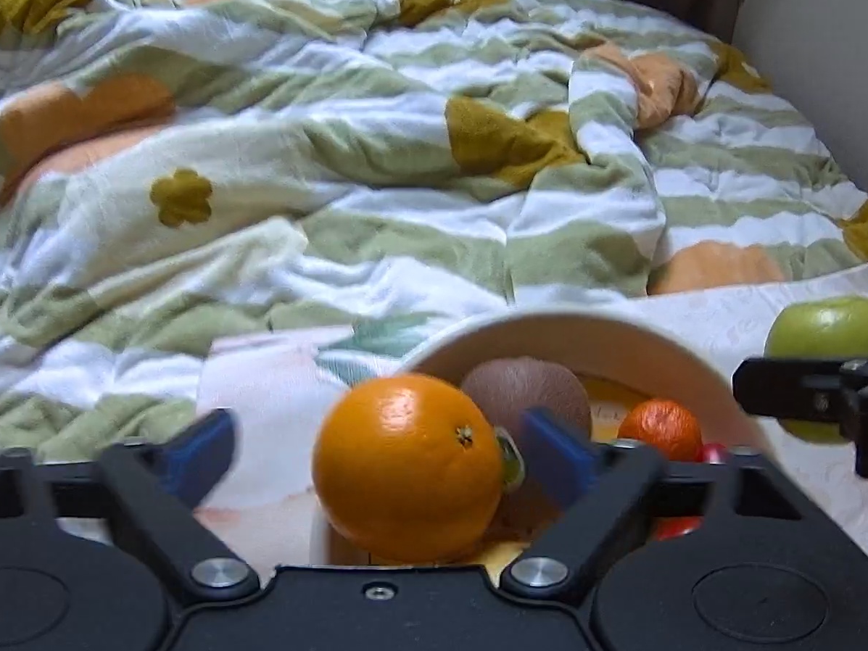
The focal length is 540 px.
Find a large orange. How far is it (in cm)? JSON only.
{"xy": [405, 465], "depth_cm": 13.7}
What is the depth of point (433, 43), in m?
0.803
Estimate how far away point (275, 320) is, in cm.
46.8
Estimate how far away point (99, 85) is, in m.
0.561
